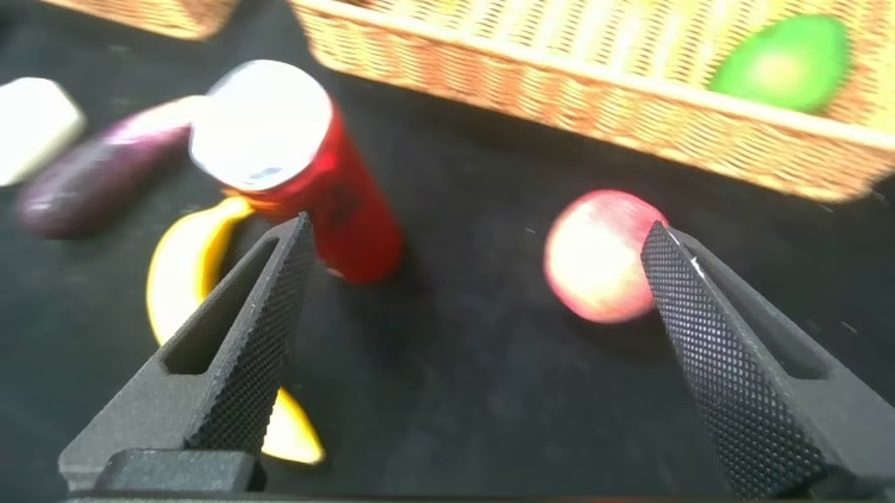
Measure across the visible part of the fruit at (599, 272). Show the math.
Real size ≈ 7.0 cm
Edges: (591, 320), (613, 191)
Apparent size = √((613 − 591)² + (320 − 191)²) = 131 px
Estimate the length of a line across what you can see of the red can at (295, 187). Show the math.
Real size ≈ 5.0 cm
Edges: (270, 220), (343, 128)
Apparent size = √((343 − 270)² + (220 − 128)²) = 117 px
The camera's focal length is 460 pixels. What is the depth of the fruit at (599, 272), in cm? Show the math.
Distance from the camera = focal length × real size ÷ apparent size = 460 × 7.0 ÷ 131 = 24.6 cm
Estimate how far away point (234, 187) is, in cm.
16.9
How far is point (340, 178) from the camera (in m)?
0.194
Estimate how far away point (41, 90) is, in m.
0.357
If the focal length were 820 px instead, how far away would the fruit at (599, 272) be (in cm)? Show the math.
Distance from the camera = focal length × real size ÷ apparent size = 820 × 7.0 ÷ 131 = 43.8 cm
